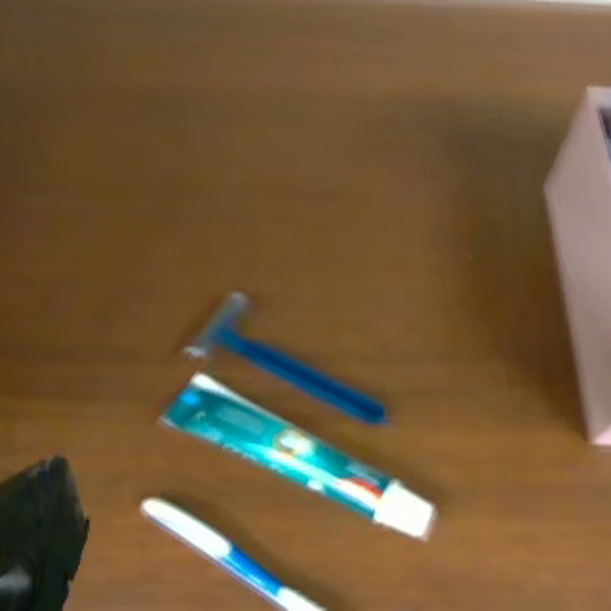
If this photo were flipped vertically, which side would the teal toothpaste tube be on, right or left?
Left
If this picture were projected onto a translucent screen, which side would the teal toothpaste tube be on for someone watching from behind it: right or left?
Right
